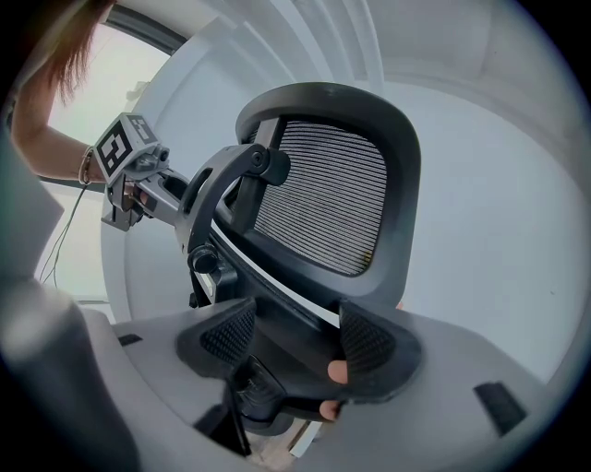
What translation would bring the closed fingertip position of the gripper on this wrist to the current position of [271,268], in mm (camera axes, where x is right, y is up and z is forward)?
(-13, 25, 5)

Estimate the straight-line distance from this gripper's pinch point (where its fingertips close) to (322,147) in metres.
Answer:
0.134

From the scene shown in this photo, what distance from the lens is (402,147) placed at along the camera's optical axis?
91 mm

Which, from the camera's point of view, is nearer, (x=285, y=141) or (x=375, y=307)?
(x=375, y=307)

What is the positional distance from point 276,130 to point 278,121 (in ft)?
0.037

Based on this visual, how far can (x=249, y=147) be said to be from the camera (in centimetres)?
10.4

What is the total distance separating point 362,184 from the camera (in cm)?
10.7

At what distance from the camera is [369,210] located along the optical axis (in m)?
0.106

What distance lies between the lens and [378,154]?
0.101m

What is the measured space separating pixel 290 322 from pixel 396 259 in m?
0.100

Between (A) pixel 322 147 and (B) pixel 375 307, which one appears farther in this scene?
(A) pixel 322 147

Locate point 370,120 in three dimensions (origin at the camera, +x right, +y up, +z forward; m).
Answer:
(0.064, 0.098, 0.091)

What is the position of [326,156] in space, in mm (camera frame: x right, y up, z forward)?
(26, 68, 112)

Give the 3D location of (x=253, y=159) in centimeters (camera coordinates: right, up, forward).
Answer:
(-3.6, 6.3, 10.7)

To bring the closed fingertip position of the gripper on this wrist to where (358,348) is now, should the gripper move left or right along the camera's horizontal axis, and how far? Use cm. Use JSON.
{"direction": "right", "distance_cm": 4.2}

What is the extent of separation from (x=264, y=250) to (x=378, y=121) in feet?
0.488

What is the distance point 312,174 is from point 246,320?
0.122m

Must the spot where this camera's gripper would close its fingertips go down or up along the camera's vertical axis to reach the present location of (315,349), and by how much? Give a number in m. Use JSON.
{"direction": "down", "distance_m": 0.028}

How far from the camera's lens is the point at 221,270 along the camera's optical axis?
0.103 m

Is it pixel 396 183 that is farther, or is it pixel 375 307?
pixel 396 183

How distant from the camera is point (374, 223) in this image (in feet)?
0.345

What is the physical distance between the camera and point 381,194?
0.103 metres

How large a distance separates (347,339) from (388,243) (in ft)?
0.259

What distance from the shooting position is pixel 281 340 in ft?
0.300

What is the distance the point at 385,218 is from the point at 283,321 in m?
0.112
